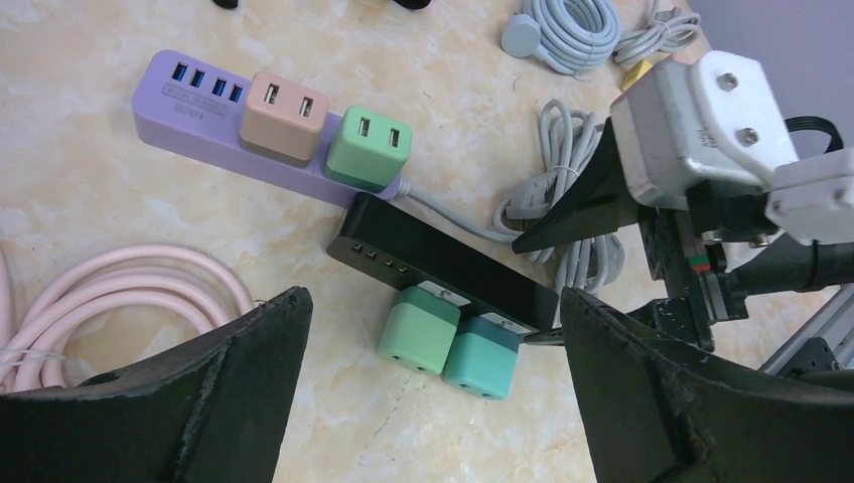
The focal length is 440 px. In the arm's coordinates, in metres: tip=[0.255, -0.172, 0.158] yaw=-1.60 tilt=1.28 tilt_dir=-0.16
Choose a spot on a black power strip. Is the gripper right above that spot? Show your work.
Black power strip: at (387, 244)
Going straight down, the gripper lands at: (337, 351)
Offset right in the image ≈ 0.012 m
Offset up in the image ≈ 0.056 m
Image right, in the arm's axes = (cos(yaw), sin(yaw)) = (cos(-1.60), sin(-1.60)) = (-0.029, -1.000)
Image up, in the arm's axes = (-sin(yaw), cos(yaw)) = (1.000, -0.029)
Move = offset right * image right + offset up * image up = 0.012 * (-0.029, -1.000) + 0.056 * (1.000, -0.029) = (0.056, -0.014) m
New position = tip + move = (0.255, -0.172) + (0.056, -0.014) = (0.311, -0.186) m
Length of the move = sqrt(0.056^2 + (-0.014)^2) = 0.058 m
Lined up (within 0.02 m)? 0.058 >= 0.02, so no
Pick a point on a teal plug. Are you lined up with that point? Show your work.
Teal plug: at (484, 349)
Going straight down, the gripper lands at: (337, 351)
Offset right in the image ≈ 0.091 m
Offset up in the image ≈ 0.004 m
Image right, in the arm's axes = (cos(yaw), sin(yaw)) = (cos(-1.60), sin(-1.60)) = (-0.029, -1.000)
Image up, in the arm's axes = (-sin(yaw), cos(yaw)) = (1.000, -0.029)
Move = offset right * image right + offset up * image up = 0.091 * (-0.029, -1.000) + 0.004 * (1.000, -0.029) = (0.001, -0.091) m
New position = tip + move = (0.255, -0.172) + (0.001, -0.091) = (0.256, -0.263) m
Length of the move = sqrt(0.001^2 + (-0.091)^2) = 0.091 m
Lined up (within 0.02 m)? 0.091 >= 0.02, so no
